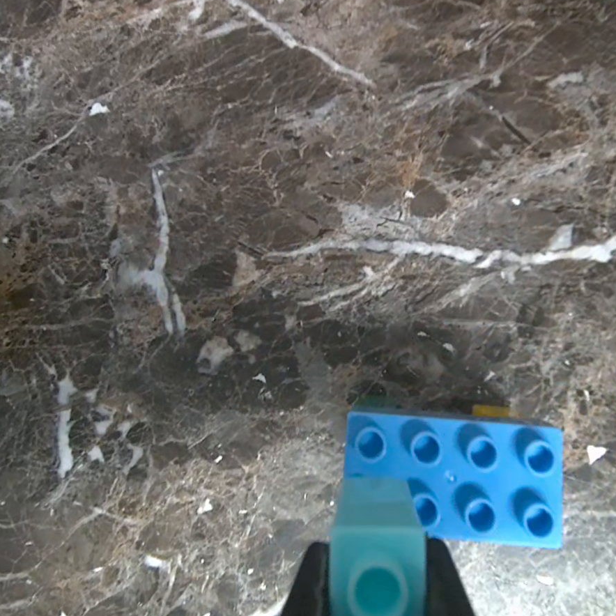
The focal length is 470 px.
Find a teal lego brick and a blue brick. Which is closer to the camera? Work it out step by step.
Teal lego brick: at (375, 578), depth ≈ 7.5 cm
Blue brick: at (482, 468), depth ≈ 13.2 cm
Depths: 7.5 < 13.2
Closer to the camera: teal lego brick
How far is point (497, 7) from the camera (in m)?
0.217
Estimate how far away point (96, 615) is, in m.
0.192
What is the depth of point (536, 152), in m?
0.207
